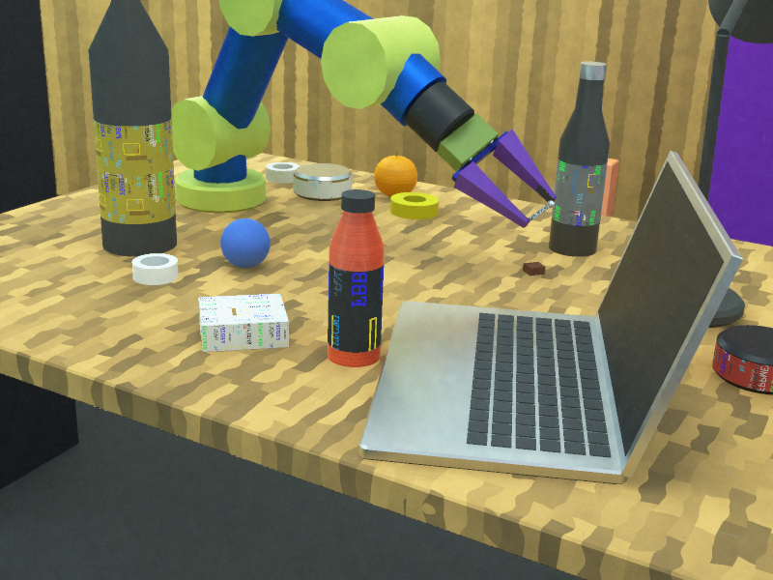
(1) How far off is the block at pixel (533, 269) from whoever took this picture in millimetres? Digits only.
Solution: 1154
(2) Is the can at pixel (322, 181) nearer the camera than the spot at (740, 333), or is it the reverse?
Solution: spot at (740, 333)
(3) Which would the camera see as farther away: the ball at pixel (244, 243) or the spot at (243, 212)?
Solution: spot at (243, 212)
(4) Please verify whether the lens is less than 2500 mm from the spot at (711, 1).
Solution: yes
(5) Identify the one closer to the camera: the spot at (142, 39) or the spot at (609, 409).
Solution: spot at (609, 409)
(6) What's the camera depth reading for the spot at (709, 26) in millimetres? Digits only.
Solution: 3831
